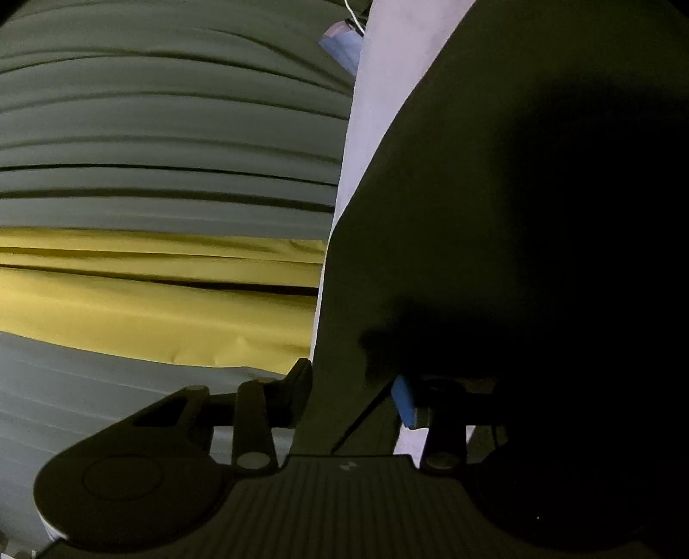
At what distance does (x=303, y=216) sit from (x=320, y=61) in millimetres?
555

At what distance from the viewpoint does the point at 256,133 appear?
2.772 feet

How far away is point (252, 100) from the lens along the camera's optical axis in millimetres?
815

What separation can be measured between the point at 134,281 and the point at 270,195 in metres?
0.485

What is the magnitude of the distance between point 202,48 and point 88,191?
1.828 ft

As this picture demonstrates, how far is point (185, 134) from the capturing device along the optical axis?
75.9 cm

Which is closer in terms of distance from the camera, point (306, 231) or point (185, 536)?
point (185, 536)

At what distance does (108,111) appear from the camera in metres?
0.627

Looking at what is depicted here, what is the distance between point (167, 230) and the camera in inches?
31.47

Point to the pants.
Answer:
[495, 215]

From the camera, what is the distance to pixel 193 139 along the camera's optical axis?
2.535 feet

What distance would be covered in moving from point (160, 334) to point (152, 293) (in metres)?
0.123

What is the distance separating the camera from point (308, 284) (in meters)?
0.963

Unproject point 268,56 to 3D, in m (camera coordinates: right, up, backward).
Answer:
(-0.266, 0.761, -0.791)

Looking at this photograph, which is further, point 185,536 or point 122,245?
point 122,245

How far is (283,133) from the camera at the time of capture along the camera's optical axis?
879 mm

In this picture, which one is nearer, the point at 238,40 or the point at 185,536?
the point at 185,536

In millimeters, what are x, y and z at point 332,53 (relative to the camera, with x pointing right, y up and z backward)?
(-61, 795, -834)
